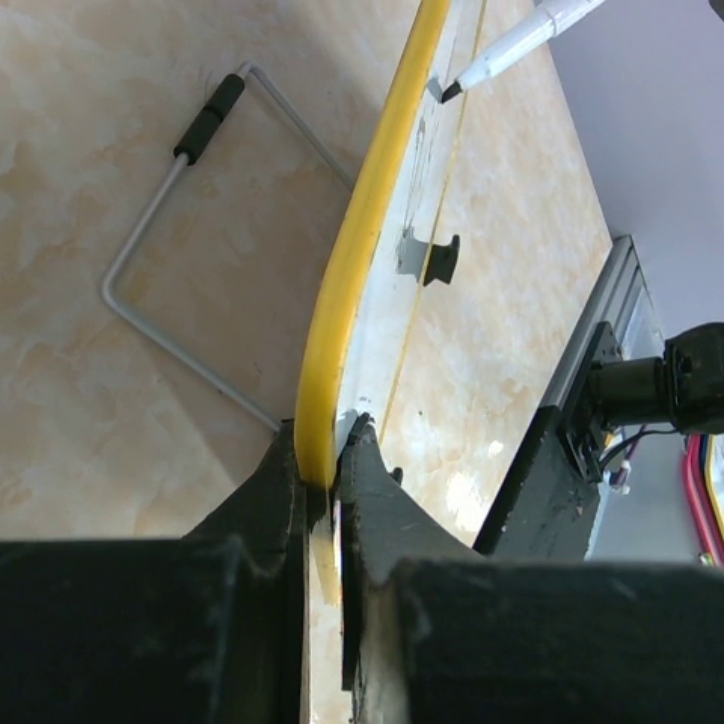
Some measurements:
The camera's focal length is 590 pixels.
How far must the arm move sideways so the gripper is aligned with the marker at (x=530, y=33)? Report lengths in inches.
About 2.3 inches right.
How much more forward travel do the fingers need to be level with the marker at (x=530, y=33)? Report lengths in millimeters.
Something like 99 millimeters.
